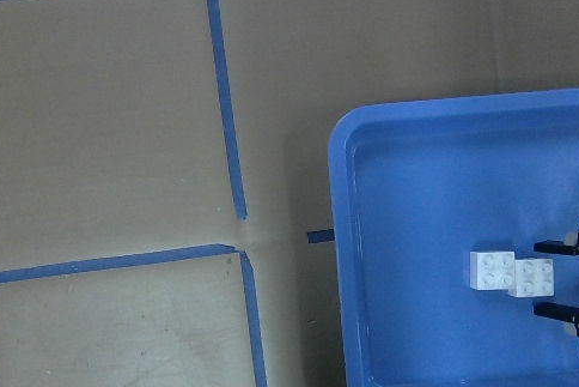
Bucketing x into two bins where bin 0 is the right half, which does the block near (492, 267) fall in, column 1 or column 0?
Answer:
column 0
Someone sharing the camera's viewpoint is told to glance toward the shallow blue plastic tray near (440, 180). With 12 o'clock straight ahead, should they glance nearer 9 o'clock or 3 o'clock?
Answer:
3 o'clock
